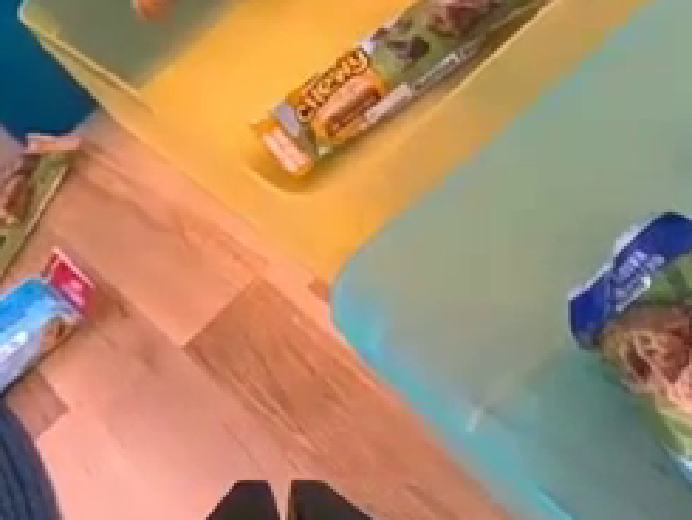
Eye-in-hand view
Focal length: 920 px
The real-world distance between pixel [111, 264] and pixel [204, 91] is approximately 100 mm.
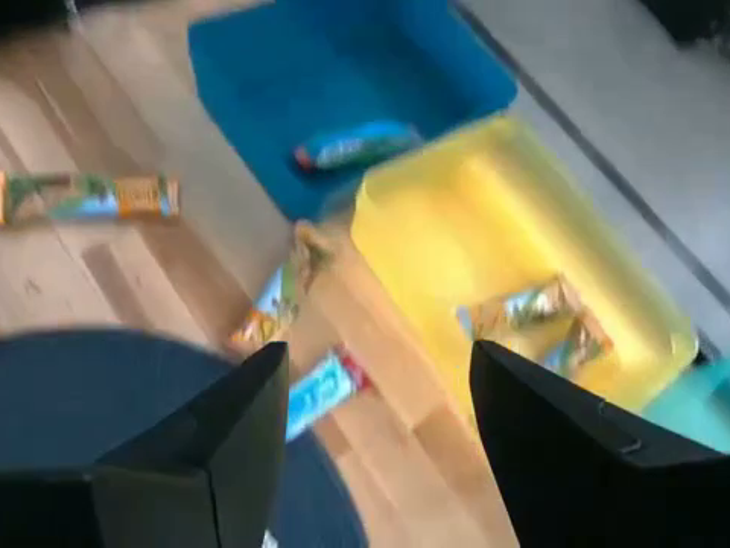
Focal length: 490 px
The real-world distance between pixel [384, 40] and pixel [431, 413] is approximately 392 mm.
